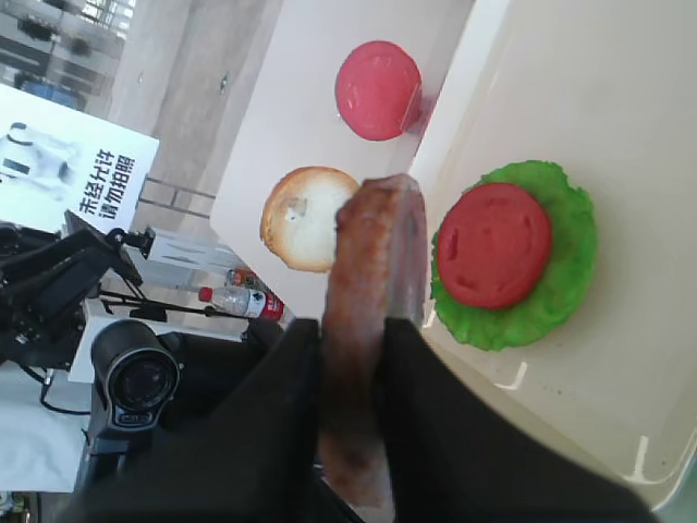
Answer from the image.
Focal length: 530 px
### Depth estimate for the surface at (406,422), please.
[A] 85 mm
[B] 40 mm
[A] 85 mm

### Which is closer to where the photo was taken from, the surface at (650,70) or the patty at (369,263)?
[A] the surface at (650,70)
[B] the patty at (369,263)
[B] the patty at (369,263)

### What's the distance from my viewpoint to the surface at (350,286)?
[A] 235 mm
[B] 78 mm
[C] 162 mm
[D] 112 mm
[D] 112 mm

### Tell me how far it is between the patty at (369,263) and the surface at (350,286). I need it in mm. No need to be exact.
6 mm

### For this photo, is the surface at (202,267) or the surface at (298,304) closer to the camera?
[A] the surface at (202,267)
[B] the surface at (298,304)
[B] the surface at (298,304)

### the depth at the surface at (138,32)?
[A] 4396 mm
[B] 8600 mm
[A] 4396 mm

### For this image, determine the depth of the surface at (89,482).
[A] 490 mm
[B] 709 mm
[A] 490 mm

